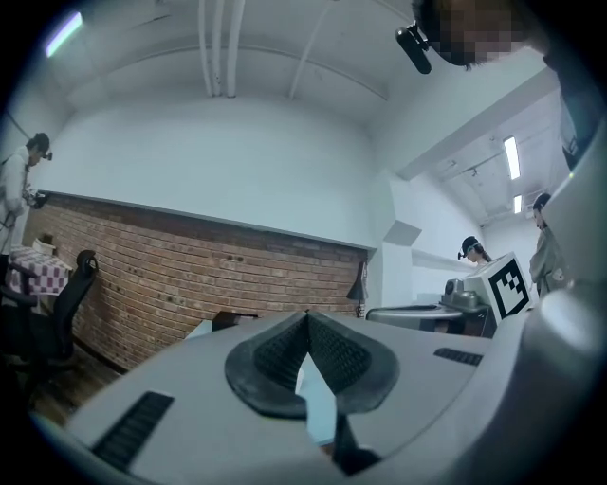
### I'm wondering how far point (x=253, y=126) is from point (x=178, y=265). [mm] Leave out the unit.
1270

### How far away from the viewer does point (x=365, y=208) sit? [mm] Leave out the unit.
1211

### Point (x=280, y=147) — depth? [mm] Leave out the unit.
1061

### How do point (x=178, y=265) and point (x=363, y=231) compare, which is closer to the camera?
point (x=178, y=265)

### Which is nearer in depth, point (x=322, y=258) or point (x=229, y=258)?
point (x=229, y=258)

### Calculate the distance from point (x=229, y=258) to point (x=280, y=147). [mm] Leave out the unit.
961

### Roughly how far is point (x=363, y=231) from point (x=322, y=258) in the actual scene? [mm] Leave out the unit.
411

